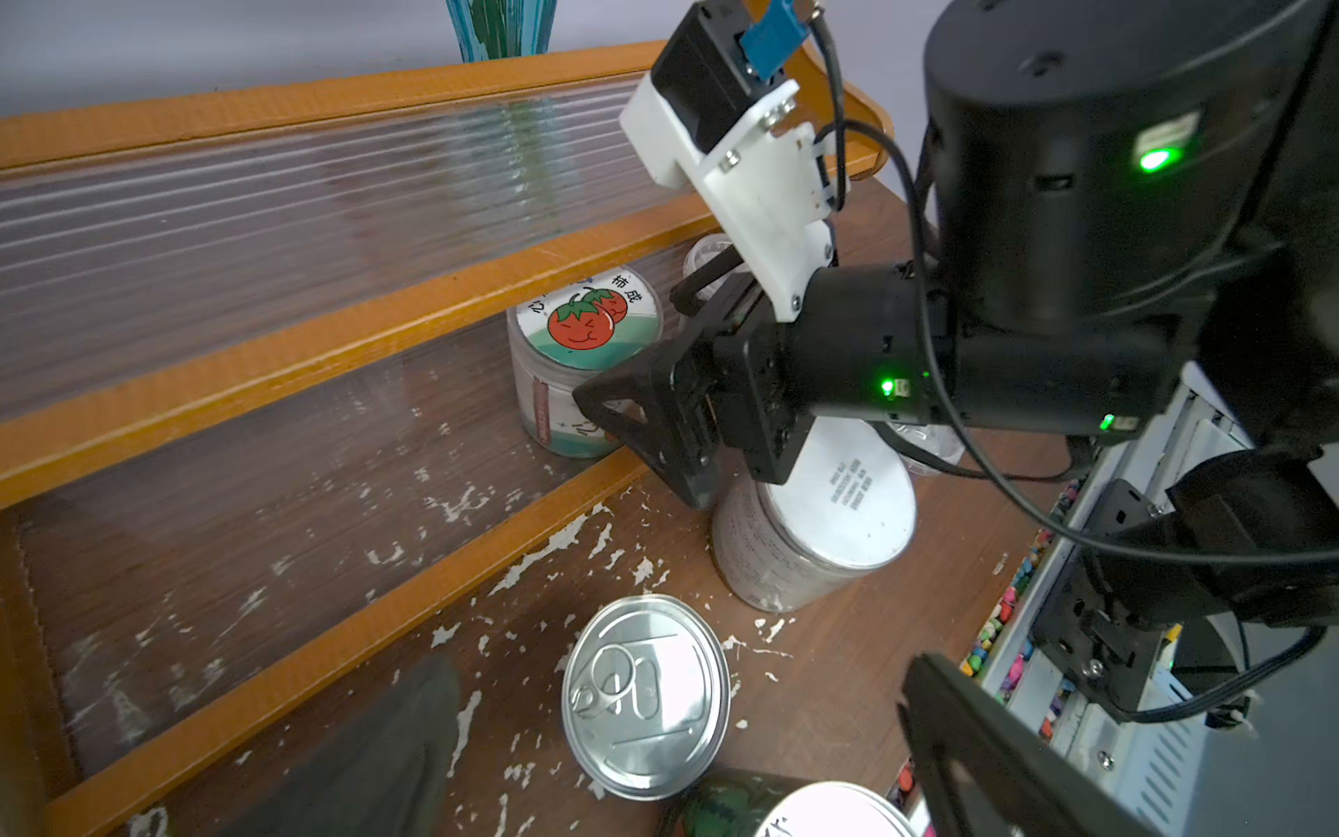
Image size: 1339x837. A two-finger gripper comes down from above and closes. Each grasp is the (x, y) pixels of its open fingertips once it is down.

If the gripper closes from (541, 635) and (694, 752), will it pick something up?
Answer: No

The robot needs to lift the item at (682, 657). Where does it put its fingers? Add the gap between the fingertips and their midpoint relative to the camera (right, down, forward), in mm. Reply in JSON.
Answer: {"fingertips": [[605, 818], [625, 590]], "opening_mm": 90, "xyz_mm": [-29, 127, 228]}

